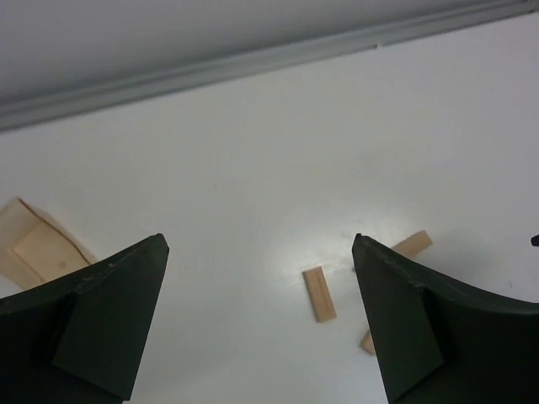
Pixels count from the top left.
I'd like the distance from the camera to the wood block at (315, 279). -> 0.472 metres.
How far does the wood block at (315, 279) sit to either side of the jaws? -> Right by 0.069 metres.
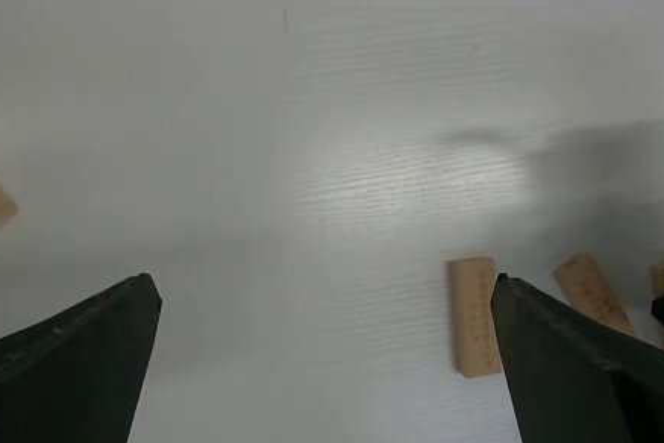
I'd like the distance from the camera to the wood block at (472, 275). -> 0.376 metres.
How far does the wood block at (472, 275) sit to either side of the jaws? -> Right by 0.086 metres.
